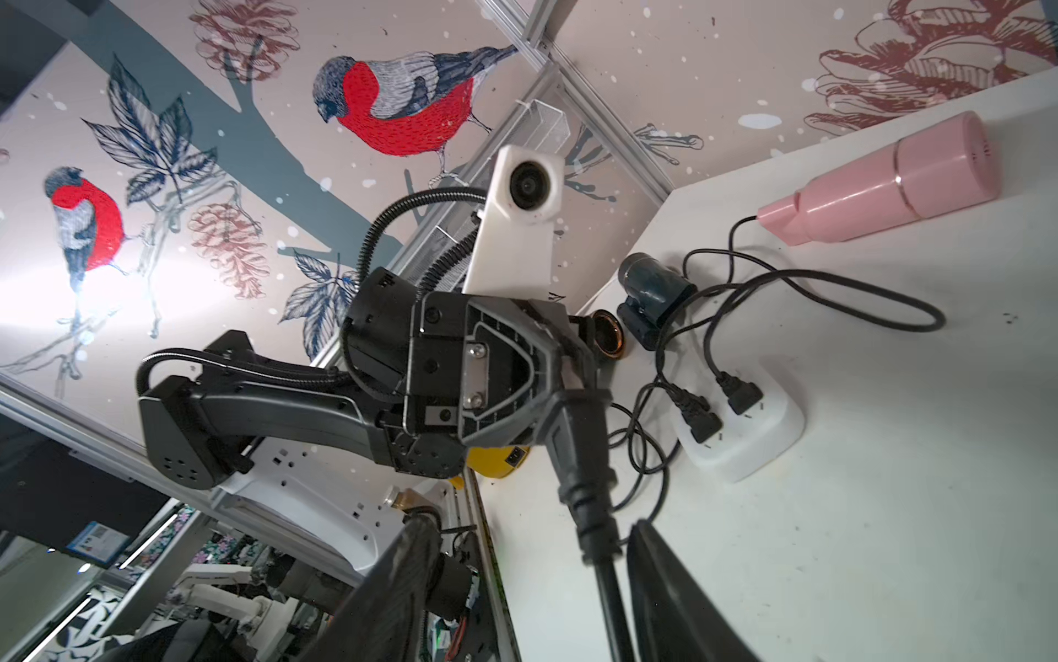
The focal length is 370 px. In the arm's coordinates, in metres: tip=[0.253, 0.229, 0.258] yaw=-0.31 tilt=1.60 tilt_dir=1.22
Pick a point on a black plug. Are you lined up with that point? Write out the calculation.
Black plug: at (577, 447)
Spot straight below the gripper: below the image
Gap right in the image ~ 0.022 m
Gap up in the image ~ 0.011 m
Image right, in the arm's axes = (cos(yaw), sin(yaw)) = (cos(-0.31), sin(-0.31)) = (0.952, -0.305)
Image up, in the arm's axes = (-sin(yaw), cos(yaw)) = (0.305, 0.952)
Move = gap right * image right + gap up * image up = 0.022 * (0.952, -0.305) + 0.011 * (0.305, 0.952) = (0.024, 0.004) m
New position = tip + move = (0.253, 0.229) + (0.024, 0.004) = (0.277, 0.233) m
Length of the move = sqrt(0.024**2 + 0.004**2) = 0.024 m
Lined up (within 0.02 m)? 0.024 >= 0.02, so no
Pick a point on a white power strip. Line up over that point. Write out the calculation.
White power strip: at (744, 442)
Spot straight below the gripper: below the image
Gap right in the image ~ 0.036 m
Gap up in the image ~ 0.183 m
Image right, in the arm's axes = (cos(yaw), sin(yaw)) = (cos(-0.31), sin(-0.31)) = (0.952, -0.305)
Image up, in the arm's axes = (-sin(yaw), cos(yaw)) = (0.305, 0.952)
Move = gap right * image right + gap up * image up = 0.036 * (0.952, -0.305) + 0.183 * (0.305, 0.952) = (0.090, 0.163) m
New position = tip + move = (0.253, 0.229) + (0.090, 0.163) = (0.343, 0.392) m
Length of the move = sqrt(0.090**2 + 0.163**2) = 0.186 m
Lined up to begin with (within 0.02 m)? 0.186 >= 0.02, so no
